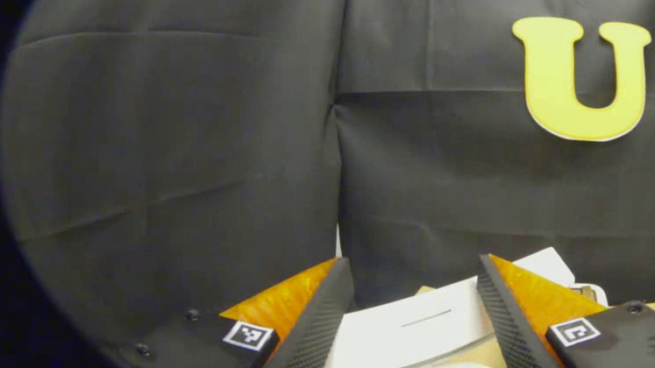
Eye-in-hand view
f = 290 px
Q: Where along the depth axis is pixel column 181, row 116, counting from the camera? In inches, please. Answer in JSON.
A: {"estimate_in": 22.9}
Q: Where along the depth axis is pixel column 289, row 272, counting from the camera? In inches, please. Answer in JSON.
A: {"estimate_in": 34.4}
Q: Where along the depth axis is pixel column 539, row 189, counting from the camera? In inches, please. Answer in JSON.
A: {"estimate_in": 20.7}
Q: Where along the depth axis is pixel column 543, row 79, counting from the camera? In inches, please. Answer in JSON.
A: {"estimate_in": 17.7}
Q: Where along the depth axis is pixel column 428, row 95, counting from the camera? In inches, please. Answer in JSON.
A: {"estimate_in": 26.4}
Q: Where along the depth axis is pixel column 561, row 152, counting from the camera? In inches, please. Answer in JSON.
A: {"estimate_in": 18.4}
